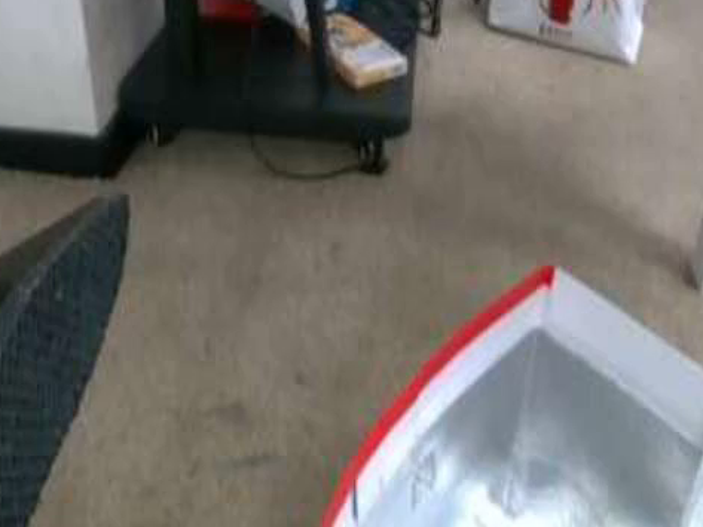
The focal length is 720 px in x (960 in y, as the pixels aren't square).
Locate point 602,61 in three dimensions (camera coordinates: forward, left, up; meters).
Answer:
(1.323, -0.469, 0.282)

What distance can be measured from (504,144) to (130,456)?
26.16 inches

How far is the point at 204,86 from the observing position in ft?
3.35

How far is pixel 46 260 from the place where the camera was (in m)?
0.09

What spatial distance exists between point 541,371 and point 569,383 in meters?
0.01

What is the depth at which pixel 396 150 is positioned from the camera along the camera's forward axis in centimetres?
106.9

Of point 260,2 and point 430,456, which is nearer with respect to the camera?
point 430,456

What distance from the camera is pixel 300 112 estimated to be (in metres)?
0.99

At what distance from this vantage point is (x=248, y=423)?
0.70m

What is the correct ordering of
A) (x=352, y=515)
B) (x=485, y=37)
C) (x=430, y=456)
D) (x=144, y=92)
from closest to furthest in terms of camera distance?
(x=352, y=515)
(x=430, y=456)
(x=144, y=92)
(x=485, y=37)

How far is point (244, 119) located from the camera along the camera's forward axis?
100.2 centimetres

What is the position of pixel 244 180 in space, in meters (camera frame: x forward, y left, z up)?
(1.002, 0.148, 0.086)

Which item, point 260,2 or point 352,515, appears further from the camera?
point 260,2

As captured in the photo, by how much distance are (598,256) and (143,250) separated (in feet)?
1.85

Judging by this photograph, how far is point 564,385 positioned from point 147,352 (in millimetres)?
512

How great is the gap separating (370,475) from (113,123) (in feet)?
2.65

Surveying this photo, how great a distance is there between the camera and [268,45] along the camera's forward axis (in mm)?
1117

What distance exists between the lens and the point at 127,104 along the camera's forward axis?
100.6cm

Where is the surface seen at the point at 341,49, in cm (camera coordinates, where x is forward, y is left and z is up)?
(105.0, 1.5, 23.5)

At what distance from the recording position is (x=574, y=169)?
3.463ft

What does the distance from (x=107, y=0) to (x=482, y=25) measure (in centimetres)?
75.0

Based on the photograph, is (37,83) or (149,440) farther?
(37,83)

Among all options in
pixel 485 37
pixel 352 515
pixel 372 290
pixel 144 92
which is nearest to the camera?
pixel 352 515
